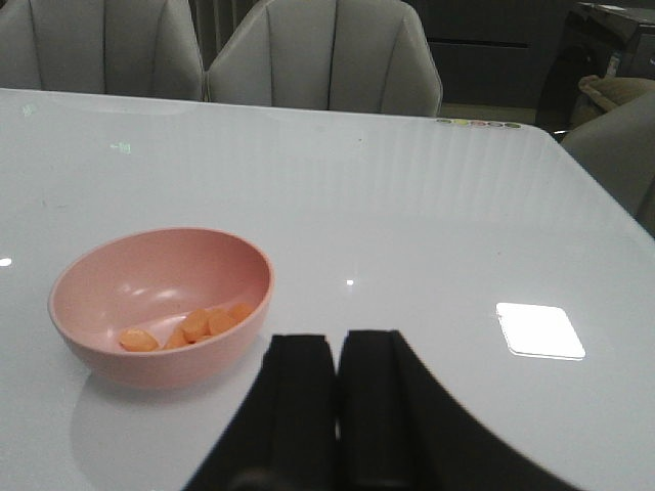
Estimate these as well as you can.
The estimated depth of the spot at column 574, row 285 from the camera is 45.2 centimeters.
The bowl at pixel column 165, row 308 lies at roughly 37.3 centimeters from the camera.
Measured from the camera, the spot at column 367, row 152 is 70.3 centimeters away.
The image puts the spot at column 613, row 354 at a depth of 37.8 centimeters.
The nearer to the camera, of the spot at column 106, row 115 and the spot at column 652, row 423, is the spot at column 652, row 423.
